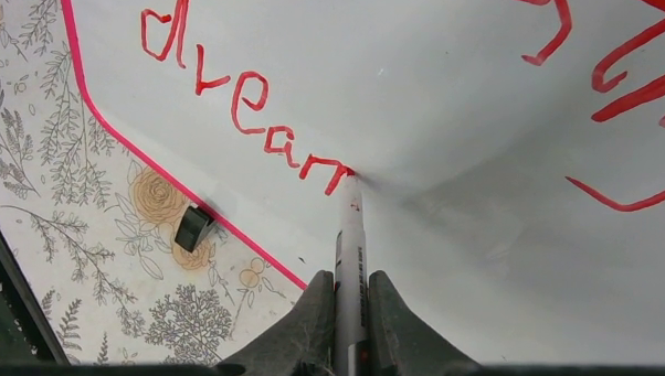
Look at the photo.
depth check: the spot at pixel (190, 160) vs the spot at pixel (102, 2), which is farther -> spot at pixel (190, 160)
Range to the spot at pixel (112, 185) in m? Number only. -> 0.319
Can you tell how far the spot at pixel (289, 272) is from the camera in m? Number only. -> 0.270
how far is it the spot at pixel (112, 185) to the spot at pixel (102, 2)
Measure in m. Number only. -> 0.135
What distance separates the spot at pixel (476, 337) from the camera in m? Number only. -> 0.205
